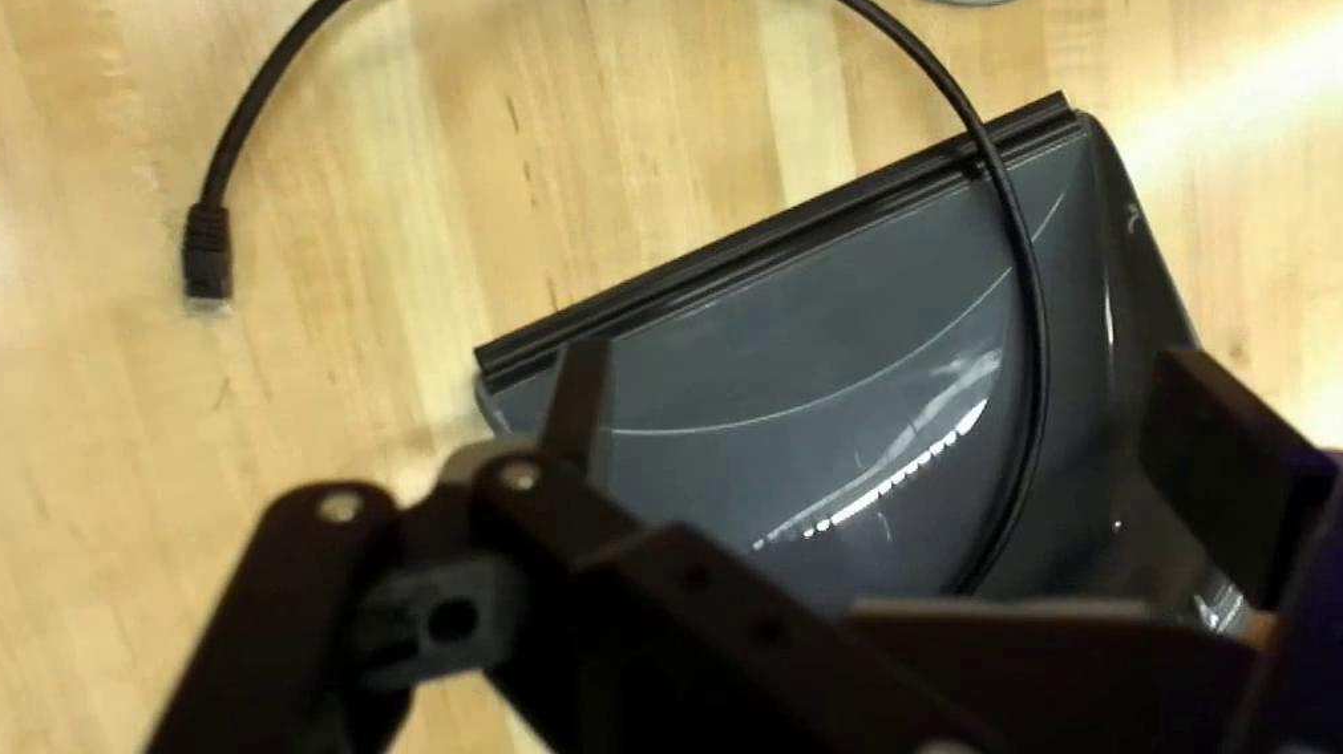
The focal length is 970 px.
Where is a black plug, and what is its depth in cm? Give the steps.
Location: (206, 244)
Edges: (204, 204), (207, 300)
Size in pixels = √((207 - 204)² + (300 - 204)²) = 96 px
True size ≈ 2.8 cm
Distance from the camera = focal length · true size / size in pixels = 970 · 2.8 / 96 = 28.3 cm
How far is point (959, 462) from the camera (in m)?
0.36
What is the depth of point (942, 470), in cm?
35.7
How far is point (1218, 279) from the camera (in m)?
0.39
